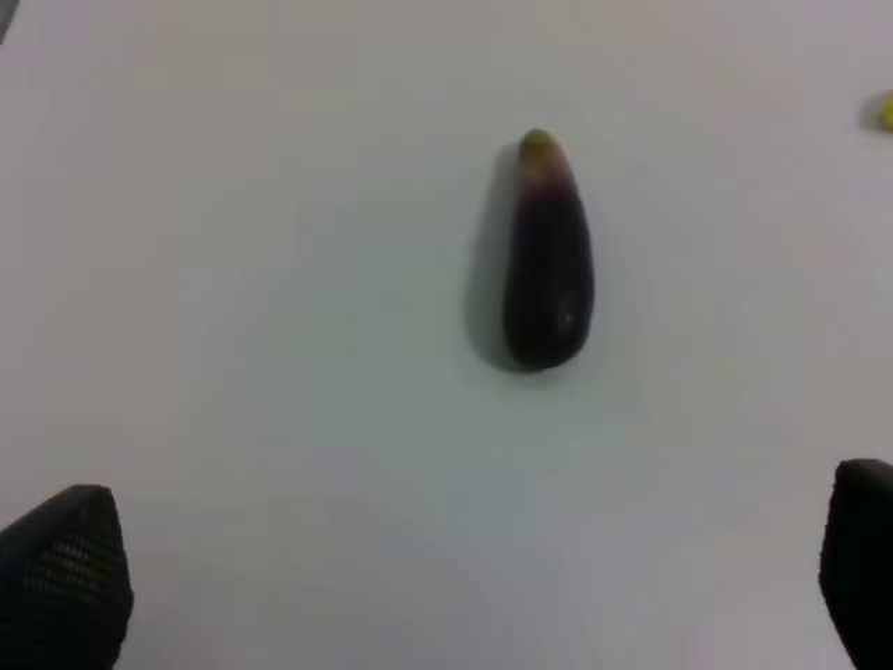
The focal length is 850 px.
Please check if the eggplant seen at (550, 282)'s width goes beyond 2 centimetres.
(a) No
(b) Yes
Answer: (b)
